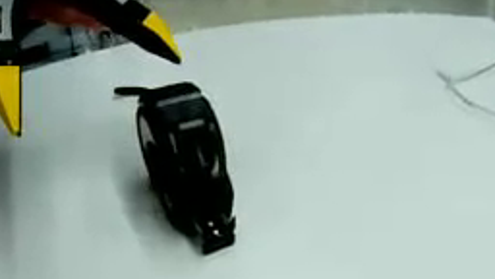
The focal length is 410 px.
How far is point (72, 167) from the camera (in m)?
0.34
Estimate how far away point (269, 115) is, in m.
0.40
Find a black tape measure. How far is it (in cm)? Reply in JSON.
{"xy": [176, 124], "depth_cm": 24.3}
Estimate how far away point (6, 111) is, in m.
0.24
